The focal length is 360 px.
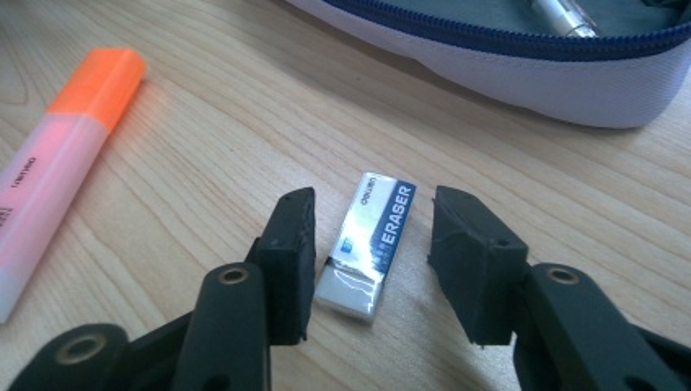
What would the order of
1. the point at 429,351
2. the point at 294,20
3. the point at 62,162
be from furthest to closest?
the point at 294,20 → the point at 62,162 → the point at 429,351

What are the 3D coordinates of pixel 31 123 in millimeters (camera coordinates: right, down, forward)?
(-141, -32, 159)

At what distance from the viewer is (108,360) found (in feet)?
0.16

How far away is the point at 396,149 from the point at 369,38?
4.8 cm

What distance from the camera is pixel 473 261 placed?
7.2 cm

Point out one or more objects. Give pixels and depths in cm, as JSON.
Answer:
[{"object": "pen", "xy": [563, 17], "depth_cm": 13.7}, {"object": "open pencil case", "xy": [522, 65], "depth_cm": 10.9}, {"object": "eraser", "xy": [369, 241], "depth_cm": 10.3}, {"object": "orange highlighter", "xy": [62, 153], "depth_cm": 12.7}, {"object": "worktop", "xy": [202, 123], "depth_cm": 14.9}]

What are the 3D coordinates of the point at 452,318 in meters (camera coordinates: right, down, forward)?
(0.030, 0.035, 0.099)

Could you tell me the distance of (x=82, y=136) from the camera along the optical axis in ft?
0.43

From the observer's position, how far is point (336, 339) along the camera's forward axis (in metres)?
0.10

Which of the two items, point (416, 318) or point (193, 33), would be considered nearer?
point (416, 318)

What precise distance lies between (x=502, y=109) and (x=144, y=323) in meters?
0.15

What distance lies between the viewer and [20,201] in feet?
0.38

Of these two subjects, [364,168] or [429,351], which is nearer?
[429,351]

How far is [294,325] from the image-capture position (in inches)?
2.83

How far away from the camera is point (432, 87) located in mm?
148

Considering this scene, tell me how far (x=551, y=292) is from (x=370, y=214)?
0.06 m

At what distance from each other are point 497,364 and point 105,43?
23.0 centimetres

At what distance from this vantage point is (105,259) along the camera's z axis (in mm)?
119
